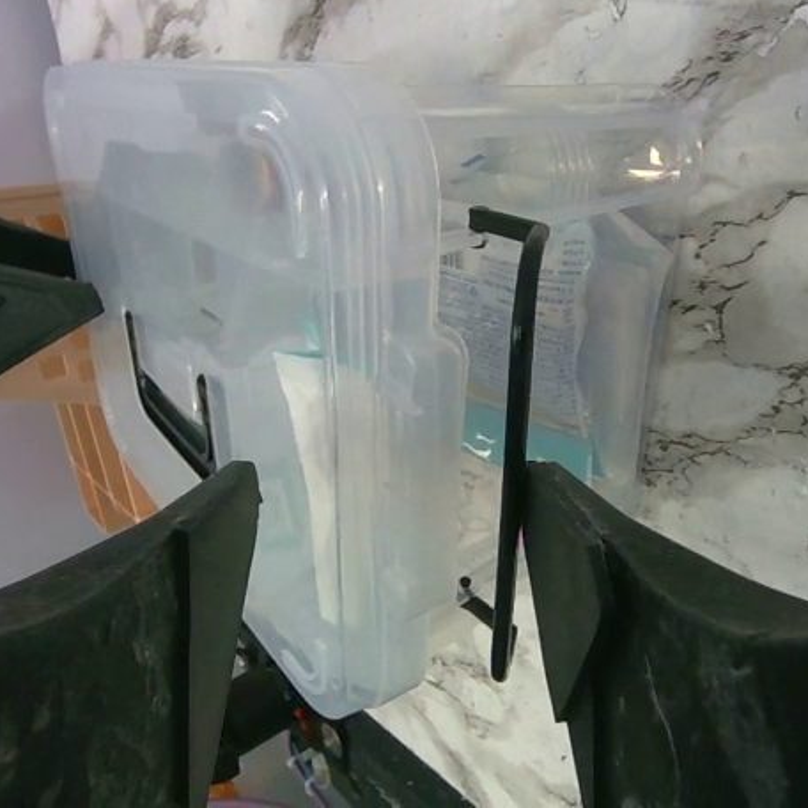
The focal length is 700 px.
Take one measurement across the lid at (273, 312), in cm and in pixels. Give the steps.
True size ≈ 16.7 cm
Endpoints: (226, 65), (350, 712)
Apparent size = √((350 − 226)² + (712 − 65)²) = 659 px
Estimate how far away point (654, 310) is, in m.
0.227
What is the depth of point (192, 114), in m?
0.171
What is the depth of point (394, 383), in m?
0.144
